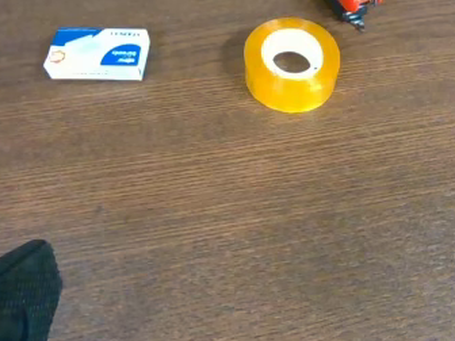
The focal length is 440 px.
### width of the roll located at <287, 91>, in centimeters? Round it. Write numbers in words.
Five centimetres.

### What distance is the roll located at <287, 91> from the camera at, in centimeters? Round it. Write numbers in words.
Twenty-four centimetres.

